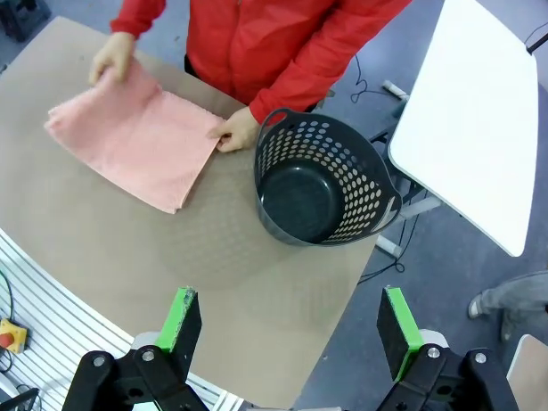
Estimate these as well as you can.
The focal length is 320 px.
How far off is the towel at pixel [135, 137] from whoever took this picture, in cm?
69.0 cm from the camera.
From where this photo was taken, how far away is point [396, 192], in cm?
It's 54.2 cm away.
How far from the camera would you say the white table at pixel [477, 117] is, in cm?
Maybe 94.4 cm.
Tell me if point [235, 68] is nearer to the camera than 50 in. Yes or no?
Yes.
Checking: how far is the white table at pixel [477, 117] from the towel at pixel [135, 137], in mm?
I get 1070 mm.
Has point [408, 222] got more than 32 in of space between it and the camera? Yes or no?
Yes.
